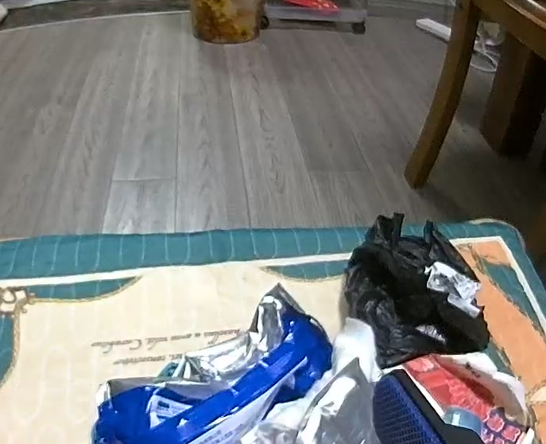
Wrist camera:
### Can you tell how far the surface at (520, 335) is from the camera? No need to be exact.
About 0.37 m

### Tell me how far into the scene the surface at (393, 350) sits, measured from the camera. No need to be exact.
About 0.31 m

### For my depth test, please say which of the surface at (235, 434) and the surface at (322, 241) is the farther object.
The surface at (322, 241)

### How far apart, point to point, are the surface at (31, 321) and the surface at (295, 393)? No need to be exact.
About 0.21 m

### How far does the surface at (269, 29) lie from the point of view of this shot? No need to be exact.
About 1.40 m

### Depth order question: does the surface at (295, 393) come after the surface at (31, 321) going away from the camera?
No

